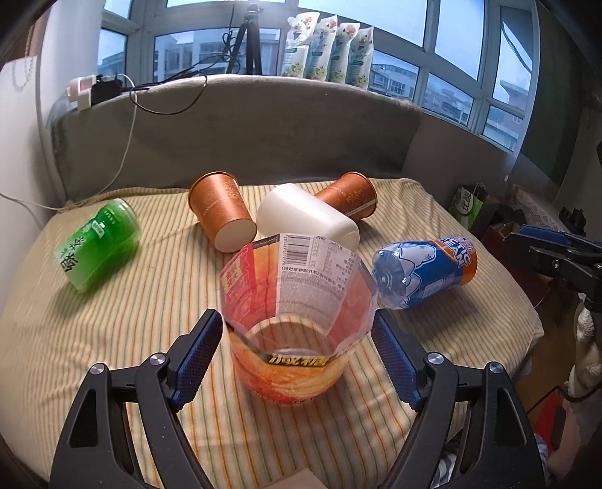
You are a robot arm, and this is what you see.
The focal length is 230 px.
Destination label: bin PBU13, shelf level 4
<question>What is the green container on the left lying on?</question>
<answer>It is lying on the striped cloth.</answer>
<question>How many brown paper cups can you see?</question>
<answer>There are two brown paper cups.</answer>
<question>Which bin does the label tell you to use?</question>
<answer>Bin PBU13</answer>
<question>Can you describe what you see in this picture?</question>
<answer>Two dark gripper fingers reach toward a container with an orange label on a striped cloth, with several other containers lying around it and a curved row of windows behind.</answer>
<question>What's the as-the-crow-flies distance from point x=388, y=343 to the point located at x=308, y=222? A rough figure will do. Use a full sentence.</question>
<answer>A straight line from point x=388, y=343 to the point located at x=308, y=222 would be 14cm long.</answer>
